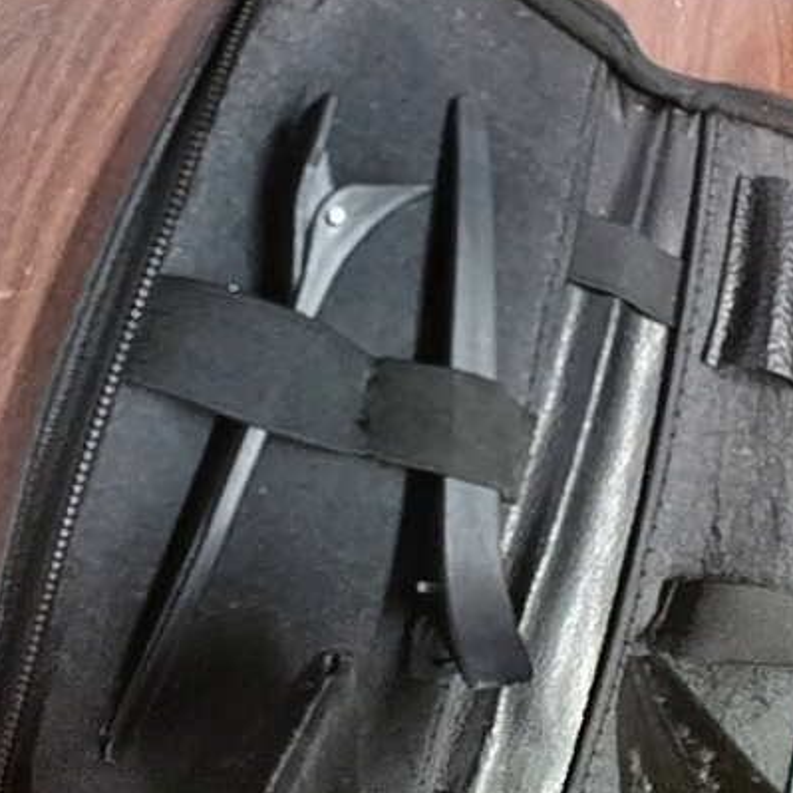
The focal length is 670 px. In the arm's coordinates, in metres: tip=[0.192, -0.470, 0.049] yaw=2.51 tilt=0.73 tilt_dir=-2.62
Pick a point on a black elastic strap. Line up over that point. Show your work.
Black elastic strap: pixel (617, 263)
Where the gripper would land: (465, 670)
Error right in the picture ≈ 0.040 m
Error up in the picture ≈ 0.083 m
Picture right, in the arm's axes = (cos(yaw), sin(yaw)) = (cos(2.51), sin(2.51)) = (-0.807, 0.590)
Picture up, in the arm's axes = (-sin(yaw), cos(yaw)) = (-0.590, -0.807)
Move = error right * picture right + error up * picture up = 0.040 * (-0.807, 0.590) + 0.083 * (-0.590, -0.807) = (-0.081, -0.043) m
Goal = tip + move = (0.192, -0.470) + (-0.081, -0.043) = (0.111, -0.513) m
Distance to move = sqrt((-0.081)^2 + (-0.043)^2) = 0.092 m
Lined up to begin with (within 0.02 m)? 0.092 >= 0.02, so no
